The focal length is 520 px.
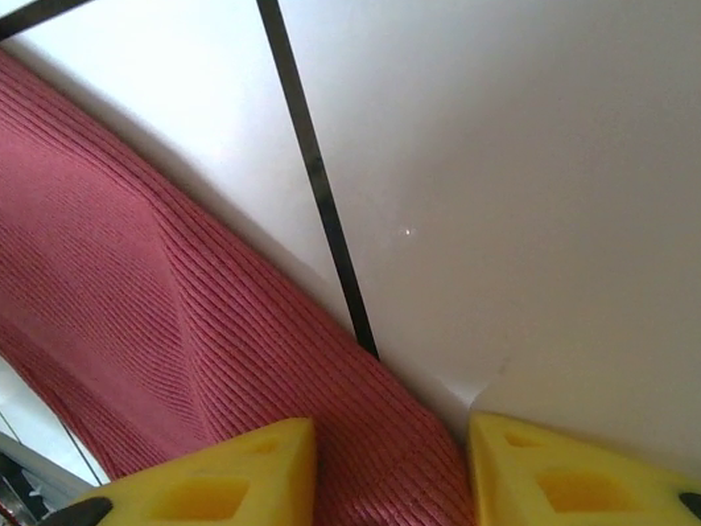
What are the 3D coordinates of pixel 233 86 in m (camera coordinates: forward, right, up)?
(0.084, -0.019, 0.028)

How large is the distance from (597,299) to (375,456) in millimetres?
52

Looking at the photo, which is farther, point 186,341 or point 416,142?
point 186,341

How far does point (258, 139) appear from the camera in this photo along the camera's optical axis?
8.7 cm

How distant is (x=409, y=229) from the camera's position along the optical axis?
0.256 feet

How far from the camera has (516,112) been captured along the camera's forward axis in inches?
2.38

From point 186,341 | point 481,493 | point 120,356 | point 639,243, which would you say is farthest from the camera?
point 120,356

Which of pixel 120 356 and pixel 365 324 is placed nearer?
pixel 365 324

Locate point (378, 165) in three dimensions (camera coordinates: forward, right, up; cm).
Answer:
(7.6, 0.4, 1.4)

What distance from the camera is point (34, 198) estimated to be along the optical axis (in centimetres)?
14.4

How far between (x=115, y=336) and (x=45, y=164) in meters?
0.06

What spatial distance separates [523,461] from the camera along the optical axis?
7.1 cm

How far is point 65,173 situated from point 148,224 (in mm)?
28

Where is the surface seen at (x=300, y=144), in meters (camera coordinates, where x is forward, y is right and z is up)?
(0.082, -0.008, 0.019)

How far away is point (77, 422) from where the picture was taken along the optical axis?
0.621 ft

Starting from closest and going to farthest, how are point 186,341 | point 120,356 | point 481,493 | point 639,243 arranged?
point 639,243
point 481,493
point 186,341
point 120,356

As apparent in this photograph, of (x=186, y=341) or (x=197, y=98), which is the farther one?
(x=186, y=341)

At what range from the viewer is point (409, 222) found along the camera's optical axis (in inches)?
3.05

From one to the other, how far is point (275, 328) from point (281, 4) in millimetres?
57

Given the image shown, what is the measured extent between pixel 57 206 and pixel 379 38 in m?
0.11

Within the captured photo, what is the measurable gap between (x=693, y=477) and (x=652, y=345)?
2.3cm

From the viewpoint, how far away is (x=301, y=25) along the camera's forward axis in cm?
7.1

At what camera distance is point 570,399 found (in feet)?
0.25
